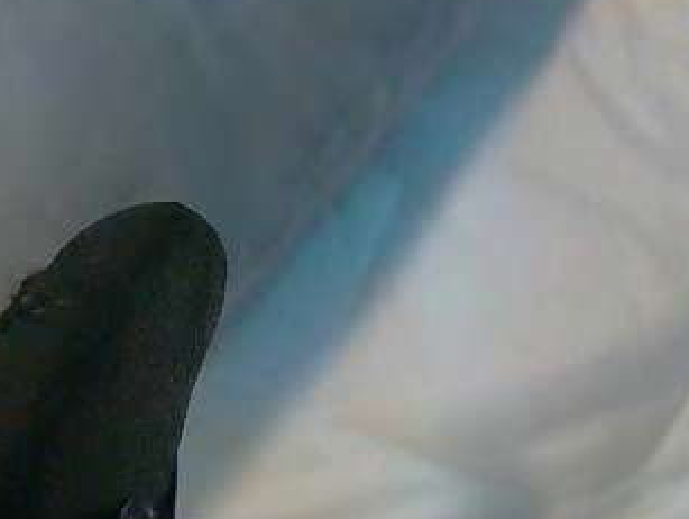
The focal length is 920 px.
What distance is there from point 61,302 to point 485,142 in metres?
0.242

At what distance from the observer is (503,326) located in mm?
296

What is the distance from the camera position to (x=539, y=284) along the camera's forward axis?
29.7cm

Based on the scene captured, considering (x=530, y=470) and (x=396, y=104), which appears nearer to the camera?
(x=396, y=104)

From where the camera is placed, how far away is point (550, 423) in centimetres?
29.8

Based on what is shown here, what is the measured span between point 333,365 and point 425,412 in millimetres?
33

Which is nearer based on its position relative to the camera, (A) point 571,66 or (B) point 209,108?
(B) point 209,108

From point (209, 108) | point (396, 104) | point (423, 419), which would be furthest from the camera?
point (423, 419)

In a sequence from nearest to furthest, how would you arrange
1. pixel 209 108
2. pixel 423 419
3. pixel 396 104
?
pixel 209 108 → pixel 396 104 → pixel 423 419

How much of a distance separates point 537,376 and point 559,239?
4.5cm

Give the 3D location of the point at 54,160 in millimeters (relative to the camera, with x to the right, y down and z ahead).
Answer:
(-55, -19, 183)

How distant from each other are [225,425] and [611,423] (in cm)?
12.5

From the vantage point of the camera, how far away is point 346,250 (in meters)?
0.305

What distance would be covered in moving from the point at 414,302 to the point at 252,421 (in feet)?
0.207

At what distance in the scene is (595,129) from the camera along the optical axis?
305 mm

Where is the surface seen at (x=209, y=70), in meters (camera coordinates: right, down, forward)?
(-0.028, -0.040, 0.195)

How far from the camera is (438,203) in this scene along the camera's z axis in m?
0.305

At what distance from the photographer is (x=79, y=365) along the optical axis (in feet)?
0.238

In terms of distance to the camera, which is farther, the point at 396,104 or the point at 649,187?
the point at 649,187

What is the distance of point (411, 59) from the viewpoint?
0.237 m

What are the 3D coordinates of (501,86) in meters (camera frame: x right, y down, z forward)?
(0.055, -0.060, 0.313)

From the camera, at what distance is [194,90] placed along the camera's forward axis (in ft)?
0.636

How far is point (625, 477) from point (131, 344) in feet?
0.853
